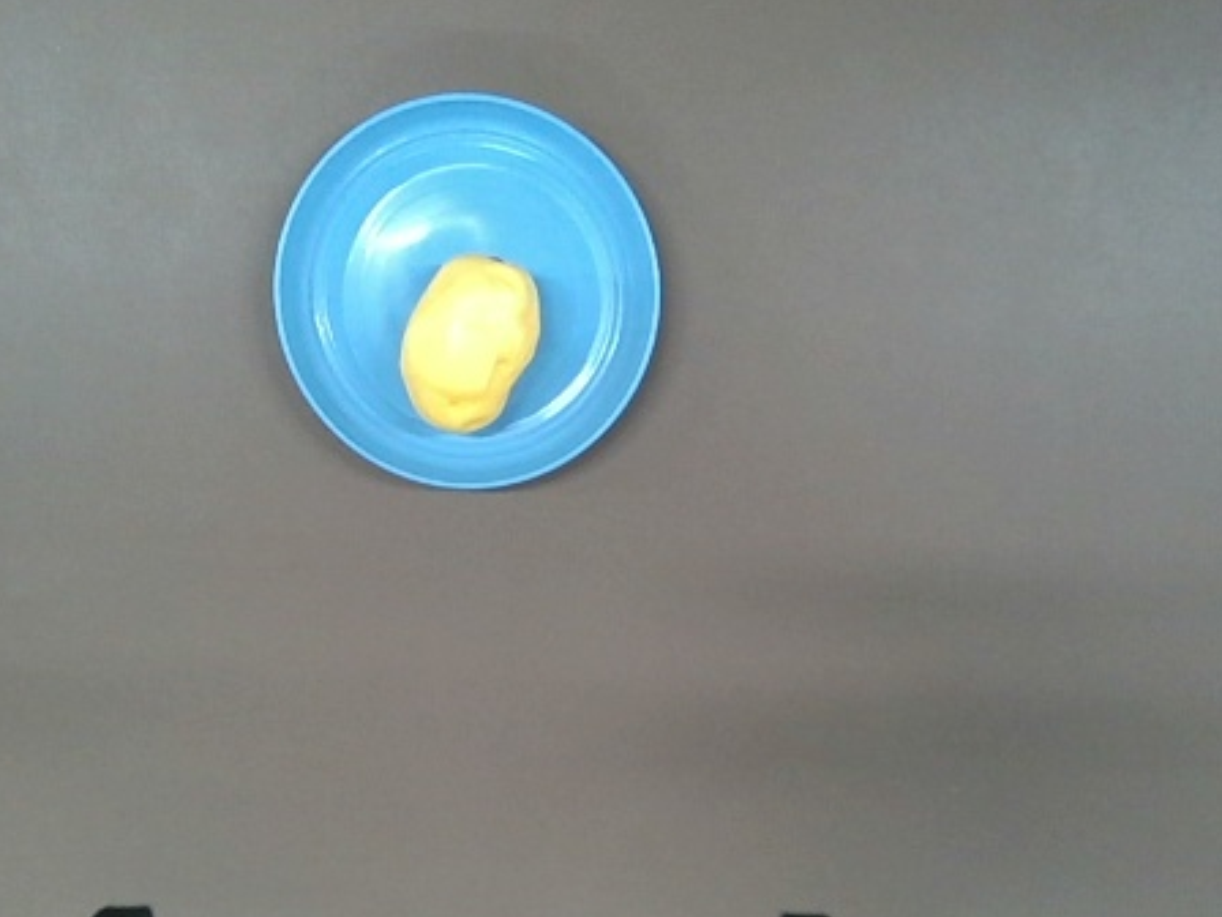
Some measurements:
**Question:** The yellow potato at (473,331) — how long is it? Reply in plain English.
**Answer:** Looks like 3.5 inches.

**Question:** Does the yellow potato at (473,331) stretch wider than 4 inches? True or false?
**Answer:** false

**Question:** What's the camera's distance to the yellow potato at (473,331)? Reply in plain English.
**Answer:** Maybe 20.6 inches.

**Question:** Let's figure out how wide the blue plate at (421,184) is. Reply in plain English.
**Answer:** About 7.8 inches, judging by the image.

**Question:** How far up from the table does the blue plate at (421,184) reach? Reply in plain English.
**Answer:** It stands 0.6 inches high.

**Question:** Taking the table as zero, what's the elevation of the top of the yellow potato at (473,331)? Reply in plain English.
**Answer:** It reaches 1.8 inches.

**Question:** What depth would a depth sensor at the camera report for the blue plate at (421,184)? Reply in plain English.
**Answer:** Somewhere near 21.6 inches.

